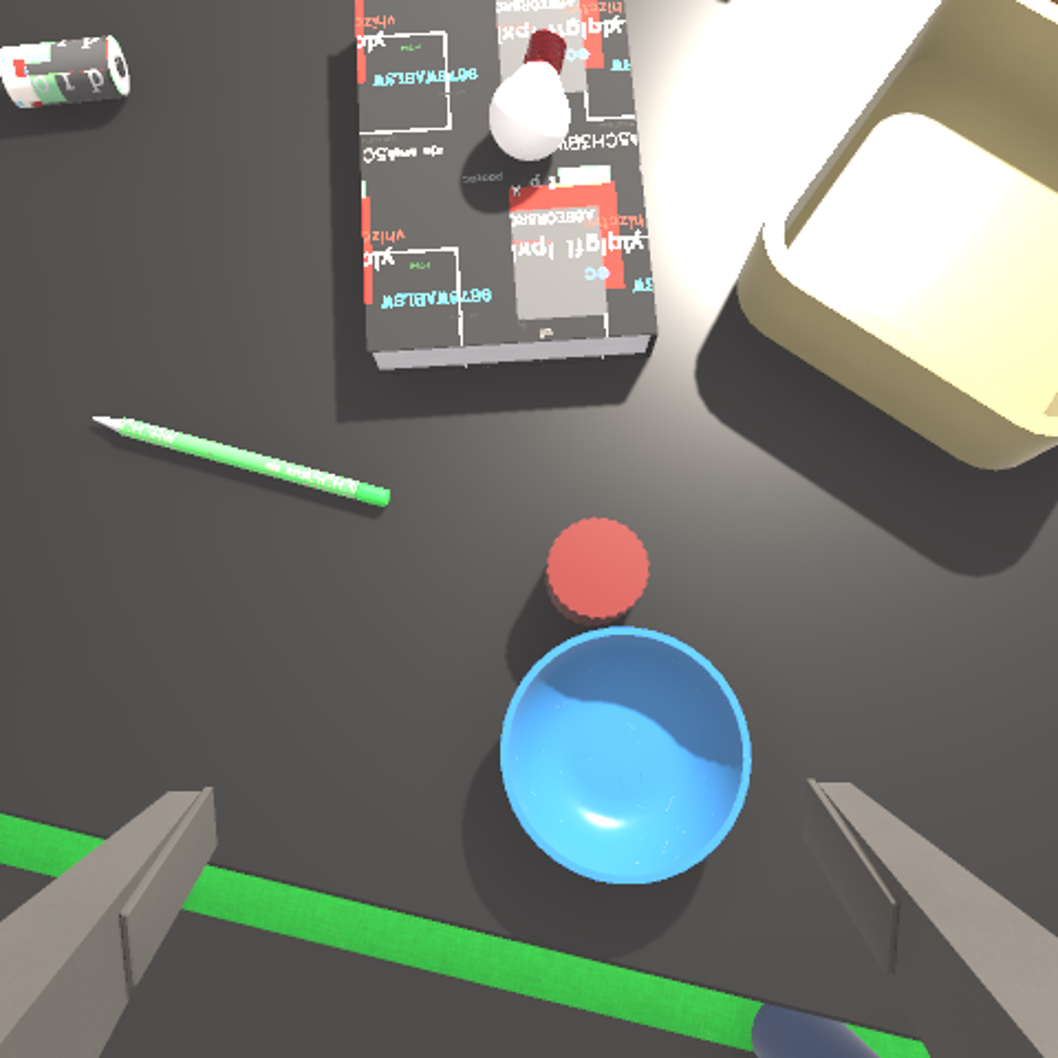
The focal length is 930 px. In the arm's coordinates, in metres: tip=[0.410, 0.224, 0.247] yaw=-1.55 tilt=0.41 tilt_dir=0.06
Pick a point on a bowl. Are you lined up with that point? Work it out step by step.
Bowl: at (624, 754)
Going straight down, the gripper lands at: (520, 761)
Offset right in the image ≈ 0.043 m
Offset up in the image ≈ 0.002 m
Image right, in the arm's axes = (cos(yaw), sin(yaw)) = (cos(-1.55), sin(-1.55)) = (0.021, -1.000)
Image up, in the arm's axes = (-sin(yaw), cos(yaw)) = (1.000, 0.021)
Move = offset right × image right + offset up × image up = 0.043 × (0.021, -1.000) + 0.002 × (1.000, 0.021) = (0.003, -0.043) m
Goal = tip + move = (0.410, 0.224) + (0.003, -0.043) = (0.413, 0.181) m
Length of the move = √(0.003² + (-0.043)²) = 0.043 m
Lined up (within 0.02 m)? 0.043 ≥ 0.02, so no
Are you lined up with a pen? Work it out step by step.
Pen: at (247, 461)
Going straight down, the gripper lands at: (520, 761)
Offset right in the image ≈ -0.116 m
Offset up in the image ≈ 0.129 m
Image right, in the arm's axes = (cos(yaw), sin(yaw)) = (cos(-1.55), sin(-1.55)) = (0.021, -1.000)
Image up, in the arm's axes = (-sin(yaw), cos(yaw)) = (1.000, 0.021)
Move = offset right × image right + offset up × image up = -0.116 × (0.021, -1.000) + 0.129 × (1.000, 0.021) = (0.127, 0.119) m
Goal = tip + move = (0.410, 0.224) + (0.127, 0.119) = (0.537, 0.343) m
Length of the move = √(0.127² + 0.119²) = 0.174 m
Lined up (within 0.02 m)? 0.174 ≥ 0.02, so no
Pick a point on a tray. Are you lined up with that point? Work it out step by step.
Tray: at (992, 225)
Going straight down, the gripper lands at: (520, 761)
Offset right in the image ≈ 0.224 m
Offset up in the image ≈ 0.237 m
Image right, in the arm's axes = (cos(yaw), sin(yaw)) = (cos(-1.55), sin(-1.55)) = (0.021, -1.000)
Image up, in the arm's axes = (-sin(yaw), cos(yaw)) = (1.000, 0.021)
Move = offset right × image right + offset up × image up = 0.224 × (0.021, -1.000) + 0.237 × (1.000, 0.021) = (0.242, -0.219) m
Goal = tip + move = (0.410, 0.224) + (0.242, -0.219) = (0.652, 0.005) m
Length of the move = √(0.242² + (-0.219)²) = 0.326 m
Lined up (within 0.02 m)? 0.326 ≥ 0.02, so no
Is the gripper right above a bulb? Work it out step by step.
Bulb: at (532, 102)
Going straight down, the gripper lands at: (520, 761)
Offset right in the image ≈ 0.011 m
Offset up in the image ≈ 0.265 m
Image right, in the arm's axes = (cos(yaw), sin(yaw)) = (cos(-1.55), sin(-1.55)) = (0.021, -1.000)
Image up, in the arm's axes = (-sin(yaw), cos(yaw)) = (1.000, 0.021)
Move = offset right × image right + offset up × image up = 0.011 × (0.021, -1.000) + 0.265 × (1.000, 0.021) = (0.265, -0.005) m
Goal = tip + move = (0.410, 0.224) + (0.265, -0.005) = (0.675, 0.219) m
Length of the move = √(0.265² + (-0.005)²) = 0.265 m
Lined up (within 0.02 m)? 0.265 ≥ 0.02, so no
